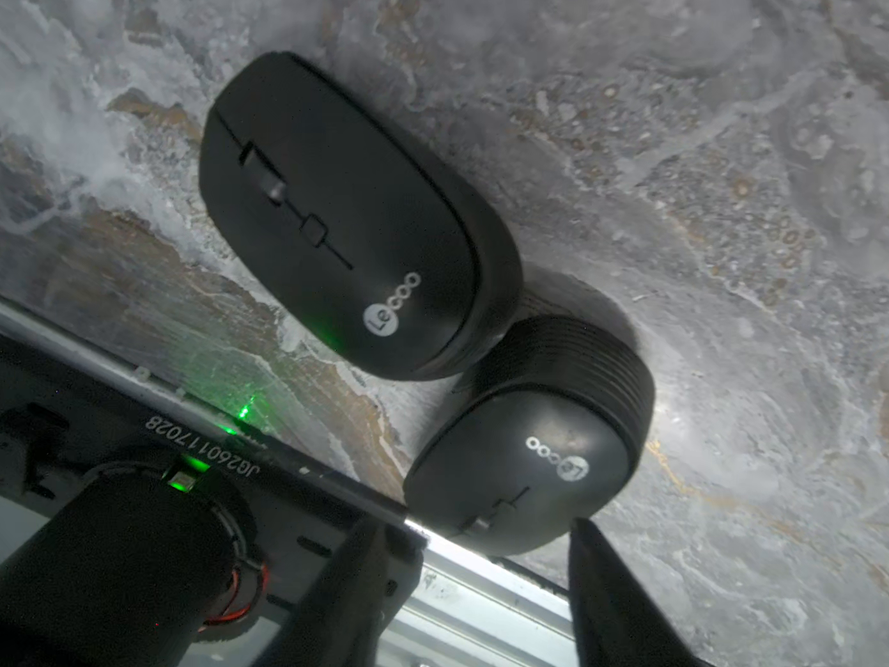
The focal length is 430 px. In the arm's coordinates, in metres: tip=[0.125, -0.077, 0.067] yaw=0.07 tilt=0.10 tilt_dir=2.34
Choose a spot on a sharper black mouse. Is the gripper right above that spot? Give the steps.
Sharper black mouse: pixel (534, 446)
Going straight down, the gripper lands at: (486, 438)
Gap right in the image ≈ 0.014 m
Gap up in the image ≈ 0.000 m
Image right, in the arm's axes = (cos(yaw), sin(yaw)) = (cos(0.07), sin(0.07)) = (0.998, 0.070)
Image up, in the arm's axes = (-sin(yaw), cos(yaw)) = (-0.070, 0.998)
Move = gap right × image right + gap up × image up = 0.014 × (0.998, 0.070) + 0.000 × (-0.070, 0.998) = (0.014, 0.001) m
Goal = tip + move = (0.125, -0.077) + (0.014, 0.001) = (0.139, -0.076) m
Distance to move = √(0.014² + 0.001²) = 0.014 m
Lined up (within 0.02 m)? 0.014 < 0.02, so yes
